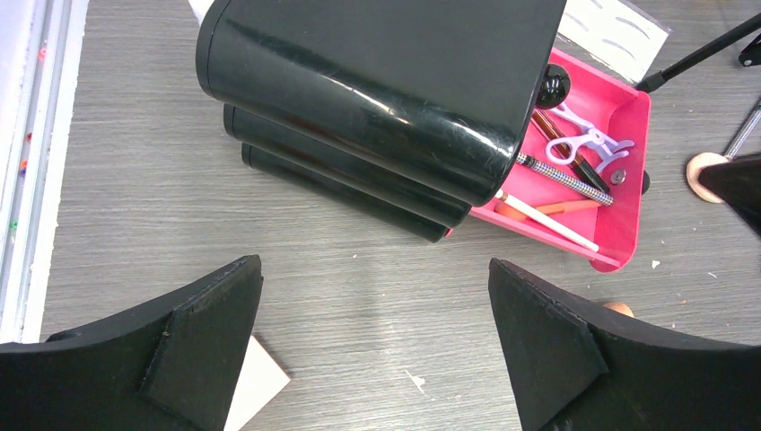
Query: How far forward, along the gripper's axis, is the white pencil from the tips of the jaws? Report lengths in cm.
Result: approx. 12.6 centimeters
Query: Sideways, where's the white pencil compared to the fingertips? Report lengths in cm.
Result: right 12.8 centimeters
